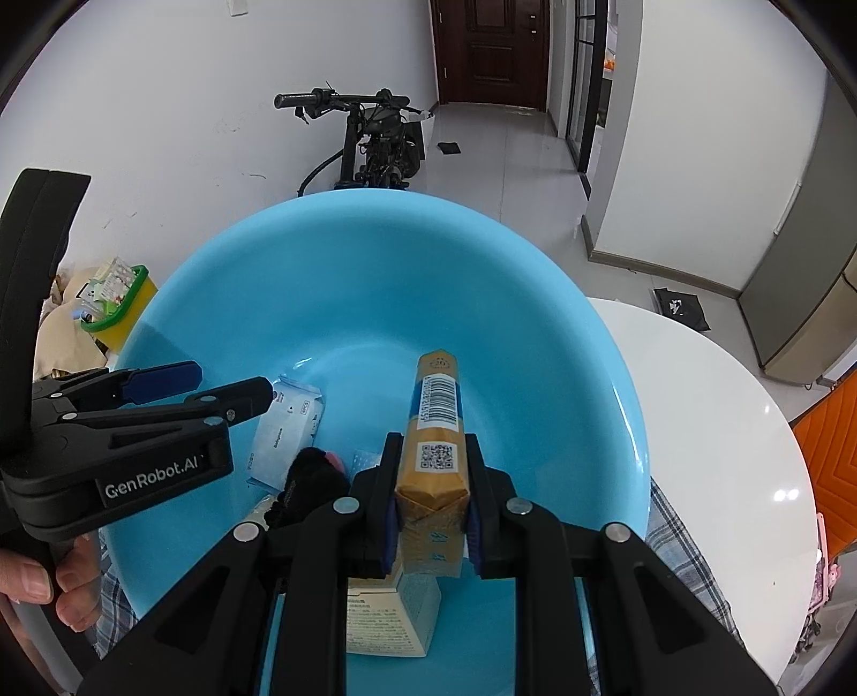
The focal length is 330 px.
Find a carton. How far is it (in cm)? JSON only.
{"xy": [433, 486], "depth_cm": 8.2}
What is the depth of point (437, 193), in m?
1.783
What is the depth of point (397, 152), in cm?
126.3
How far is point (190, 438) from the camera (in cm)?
8.9
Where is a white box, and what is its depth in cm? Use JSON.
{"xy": [391, 612], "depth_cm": 12.7}
